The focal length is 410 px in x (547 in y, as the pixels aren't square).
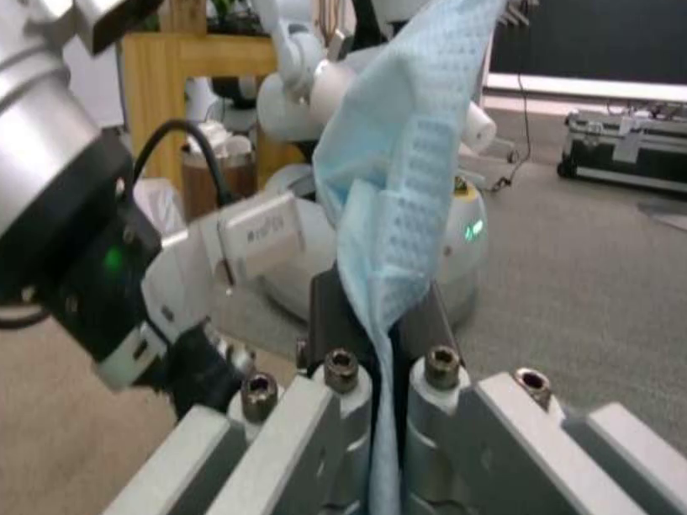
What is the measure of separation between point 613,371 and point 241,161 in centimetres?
93.9

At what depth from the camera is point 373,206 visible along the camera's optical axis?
0.362ft

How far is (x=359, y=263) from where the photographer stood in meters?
0.11

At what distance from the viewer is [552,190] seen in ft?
6.43

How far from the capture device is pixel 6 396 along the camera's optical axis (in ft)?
2.31

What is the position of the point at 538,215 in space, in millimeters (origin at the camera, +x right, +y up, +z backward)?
(774, 127, -1654)

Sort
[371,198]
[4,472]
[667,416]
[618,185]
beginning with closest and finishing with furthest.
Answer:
[371,198] < [4,472] < [667,416] < [618,185]

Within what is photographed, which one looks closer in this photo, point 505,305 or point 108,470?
point 108,470

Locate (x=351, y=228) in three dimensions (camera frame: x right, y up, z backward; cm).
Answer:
(0.2, 0.6, -11.1)

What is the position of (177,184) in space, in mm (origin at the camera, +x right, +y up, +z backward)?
(-489, 161, -1188)

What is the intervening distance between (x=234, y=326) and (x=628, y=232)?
57.32 inches

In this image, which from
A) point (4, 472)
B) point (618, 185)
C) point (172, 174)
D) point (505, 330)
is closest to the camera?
point (4, 472)

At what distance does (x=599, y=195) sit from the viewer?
1920mm

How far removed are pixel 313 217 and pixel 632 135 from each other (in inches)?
74.24

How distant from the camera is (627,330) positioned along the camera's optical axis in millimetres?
1004

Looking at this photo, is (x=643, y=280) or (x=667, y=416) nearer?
(x=667, y=416)

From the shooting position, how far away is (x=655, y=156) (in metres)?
1.96

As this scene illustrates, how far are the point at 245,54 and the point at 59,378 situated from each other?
0.87 metres

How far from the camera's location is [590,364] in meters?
0.88

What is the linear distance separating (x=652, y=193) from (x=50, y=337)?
95.10 inches

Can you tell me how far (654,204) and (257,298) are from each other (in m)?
1.81

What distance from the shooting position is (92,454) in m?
0.63

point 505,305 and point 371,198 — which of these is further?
point 505,305
